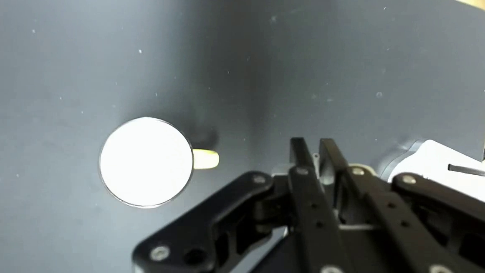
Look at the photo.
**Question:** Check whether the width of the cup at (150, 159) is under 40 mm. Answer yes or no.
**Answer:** No.

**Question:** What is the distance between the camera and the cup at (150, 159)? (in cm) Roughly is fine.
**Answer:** Approx. 32 cm.

